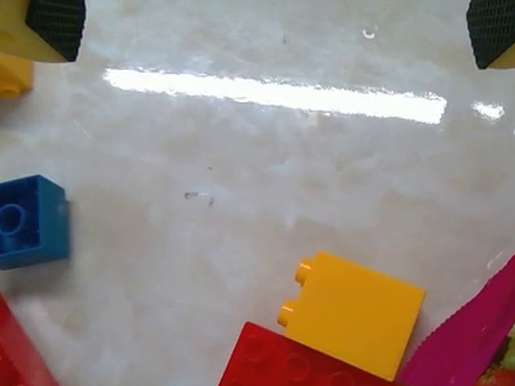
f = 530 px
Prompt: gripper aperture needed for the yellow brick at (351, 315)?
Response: Around 1.5 inches.

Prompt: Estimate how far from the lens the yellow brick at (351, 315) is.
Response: Around 6.8 inches.

